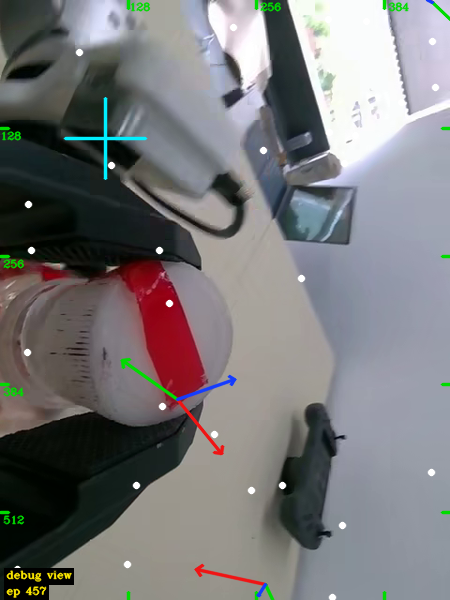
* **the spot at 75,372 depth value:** 71 mm
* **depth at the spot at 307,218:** 1102 mm
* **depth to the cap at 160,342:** 72 mm
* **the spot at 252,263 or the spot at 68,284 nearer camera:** the spot at 68,284
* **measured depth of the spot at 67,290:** 81 mm
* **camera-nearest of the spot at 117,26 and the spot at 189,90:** the spot at 189,90
